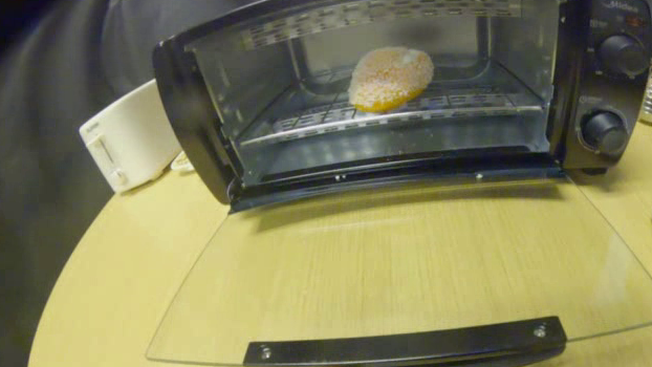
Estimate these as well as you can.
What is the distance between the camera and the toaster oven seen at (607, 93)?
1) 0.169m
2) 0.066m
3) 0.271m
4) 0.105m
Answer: 1) 0.169m
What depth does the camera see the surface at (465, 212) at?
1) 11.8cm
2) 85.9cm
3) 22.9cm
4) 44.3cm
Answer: 3) 22.9cm
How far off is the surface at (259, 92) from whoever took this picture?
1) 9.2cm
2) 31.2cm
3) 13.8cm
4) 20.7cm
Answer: 2) 31.2cm
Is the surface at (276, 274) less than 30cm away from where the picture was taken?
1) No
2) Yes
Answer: 2) Yes
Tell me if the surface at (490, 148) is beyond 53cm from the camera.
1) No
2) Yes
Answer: 1) No
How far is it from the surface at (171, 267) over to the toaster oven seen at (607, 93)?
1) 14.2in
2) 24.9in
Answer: 1) 14.2in
